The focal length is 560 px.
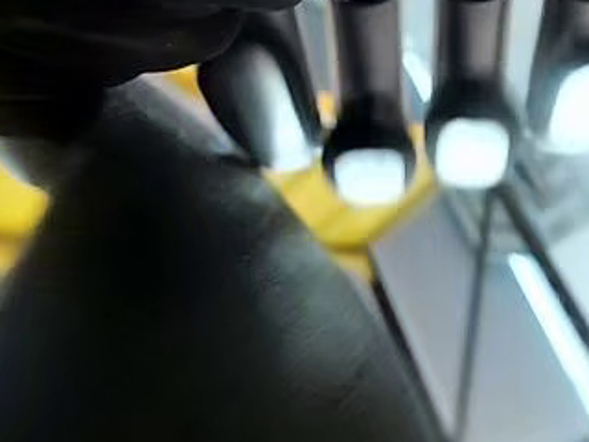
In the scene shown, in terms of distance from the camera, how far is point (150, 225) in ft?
0.24

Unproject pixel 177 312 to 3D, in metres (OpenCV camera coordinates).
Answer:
(-0.013, 0.010, 0.065)

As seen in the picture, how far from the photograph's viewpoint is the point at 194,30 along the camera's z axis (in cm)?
7.5

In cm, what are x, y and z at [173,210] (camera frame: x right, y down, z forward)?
(-1.5, -0.1, 7.5)

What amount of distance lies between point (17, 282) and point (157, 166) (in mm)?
22

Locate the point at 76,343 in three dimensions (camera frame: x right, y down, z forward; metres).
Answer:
(-0.022, 0.012, 0.063)

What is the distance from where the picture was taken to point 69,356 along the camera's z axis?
0.06m

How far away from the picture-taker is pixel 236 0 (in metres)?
0.06

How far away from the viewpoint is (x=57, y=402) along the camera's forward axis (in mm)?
58

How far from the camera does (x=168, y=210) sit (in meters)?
0.07

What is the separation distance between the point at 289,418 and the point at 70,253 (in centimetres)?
3.2

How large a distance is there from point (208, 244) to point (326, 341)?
0.02 meters

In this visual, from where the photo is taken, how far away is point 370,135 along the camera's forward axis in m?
0.12

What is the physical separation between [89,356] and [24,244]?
0.90 inches

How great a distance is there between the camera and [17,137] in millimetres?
87

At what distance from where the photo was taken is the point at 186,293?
0.220 feet
